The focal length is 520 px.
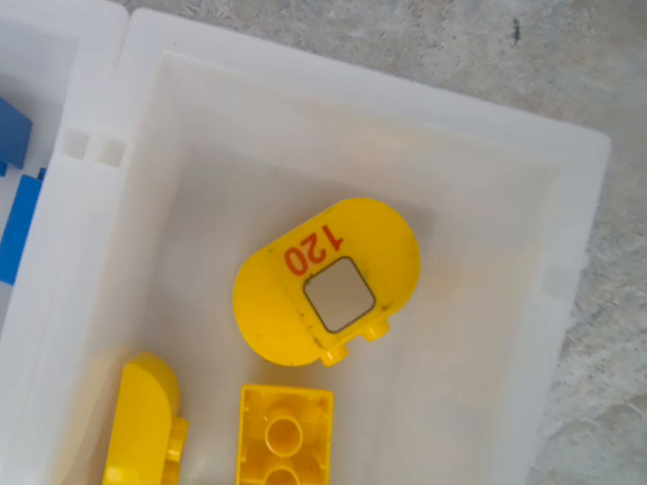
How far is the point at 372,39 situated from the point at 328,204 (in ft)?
0.212

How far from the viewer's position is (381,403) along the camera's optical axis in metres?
0.206

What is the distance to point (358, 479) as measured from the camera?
0.667 feet

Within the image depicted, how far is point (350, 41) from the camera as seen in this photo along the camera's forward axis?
21.5 cm

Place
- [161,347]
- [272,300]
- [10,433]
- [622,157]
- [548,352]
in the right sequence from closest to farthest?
[10,433] → [548,352] → [272,300] → [161,347] → [622,157]

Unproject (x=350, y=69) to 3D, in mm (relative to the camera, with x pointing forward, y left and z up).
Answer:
(131, -5, 39)

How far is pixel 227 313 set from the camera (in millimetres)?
199

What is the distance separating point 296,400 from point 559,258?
9.1 centimetres

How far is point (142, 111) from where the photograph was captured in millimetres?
123

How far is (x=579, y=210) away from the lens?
0.138m

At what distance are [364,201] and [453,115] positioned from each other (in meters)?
0.048

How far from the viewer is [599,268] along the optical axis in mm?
222

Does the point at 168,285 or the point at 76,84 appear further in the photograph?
the point at 168,285

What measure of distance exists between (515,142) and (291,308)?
7.8 centimetres

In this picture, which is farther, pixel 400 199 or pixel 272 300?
pixel 400 199

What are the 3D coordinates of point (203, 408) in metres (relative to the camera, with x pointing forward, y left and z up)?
(0.195, 0.048, -0.061)

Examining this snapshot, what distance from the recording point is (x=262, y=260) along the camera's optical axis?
0.170 meters

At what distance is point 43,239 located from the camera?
11.8cm

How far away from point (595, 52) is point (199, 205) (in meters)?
0.162

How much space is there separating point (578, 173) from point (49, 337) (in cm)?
13.2

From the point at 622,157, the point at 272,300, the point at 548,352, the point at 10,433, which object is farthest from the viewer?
the point at 622,157

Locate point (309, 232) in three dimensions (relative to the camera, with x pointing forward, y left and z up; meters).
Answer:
(0.173, 0.006, 0.003)

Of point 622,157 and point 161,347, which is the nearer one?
point 161,347
